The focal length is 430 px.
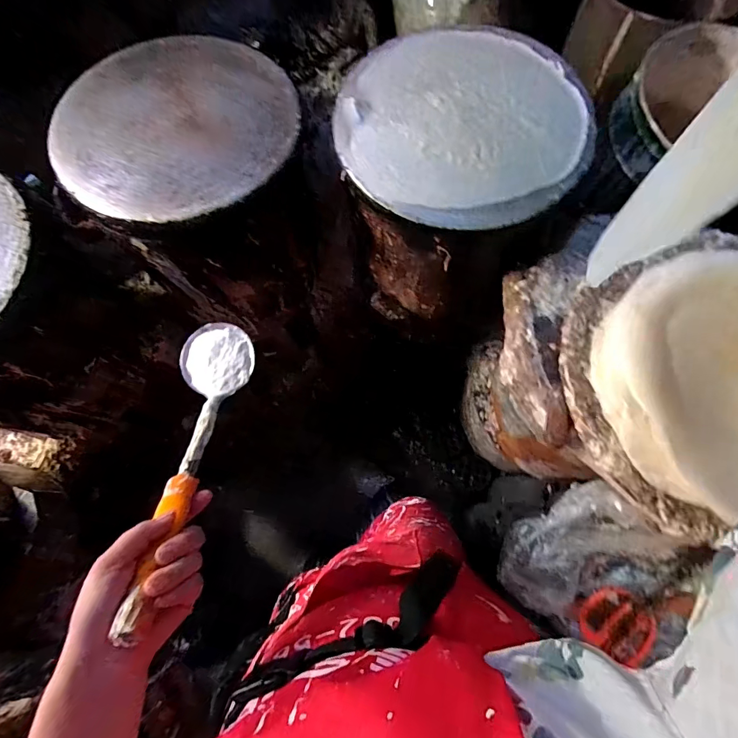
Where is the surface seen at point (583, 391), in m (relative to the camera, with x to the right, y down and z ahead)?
(0.282, 0.030, 0.561)

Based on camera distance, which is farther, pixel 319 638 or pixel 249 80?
pixel 249 80

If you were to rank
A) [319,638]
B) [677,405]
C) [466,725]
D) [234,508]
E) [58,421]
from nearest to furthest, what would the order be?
[466,725]
[319,638]
[677,405]
[58,421]
[234,508]

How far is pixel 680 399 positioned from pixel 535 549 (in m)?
0.268

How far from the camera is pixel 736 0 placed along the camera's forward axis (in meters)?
0.847

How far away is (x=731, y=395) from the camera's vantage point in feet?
1.686

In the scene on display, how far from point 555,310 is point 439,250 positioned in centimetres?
19.8

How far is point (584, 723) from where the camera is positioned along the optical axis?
22.9 centimetres

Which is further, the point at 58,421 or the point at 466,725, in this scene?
the point at 58,421

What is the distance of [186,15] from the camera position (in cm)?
102.9

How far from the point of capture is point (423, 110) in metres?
0.626

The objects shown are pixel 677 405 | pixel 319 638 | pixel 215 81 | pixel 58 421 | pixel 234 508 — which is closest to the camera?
pixel 319 638

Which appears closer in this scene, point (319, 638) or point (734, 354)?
point (319, 638)

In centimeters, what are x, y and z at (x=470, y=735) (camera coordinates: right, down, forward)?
(4.9, 17.8, 20.6)

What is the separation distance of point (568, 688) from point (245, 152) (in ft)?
2.351

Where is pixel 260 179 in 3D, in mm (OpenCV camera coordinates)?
(-161, -279, 629)

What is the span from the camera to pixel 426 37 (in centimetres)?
67.9

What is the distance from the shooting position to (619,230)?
45.4 cm

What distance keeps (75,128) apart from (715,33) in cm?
108.1

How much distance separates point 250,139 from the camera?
65.0 centimetres

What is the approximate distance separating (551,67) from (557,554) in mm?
716

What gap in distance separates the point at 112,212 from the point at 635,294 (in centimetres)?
73.1

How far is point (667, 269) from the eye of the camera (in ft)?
1.889
